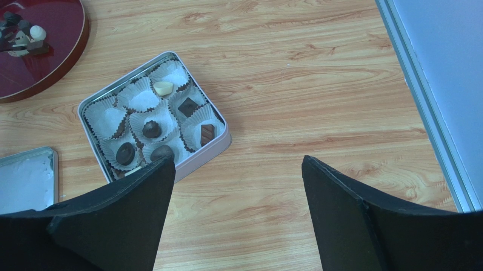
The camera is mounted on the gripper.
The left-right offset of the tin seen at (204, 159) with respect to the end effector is 0.051 m to the left.
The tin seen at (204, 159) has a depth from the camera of 0.368 m.
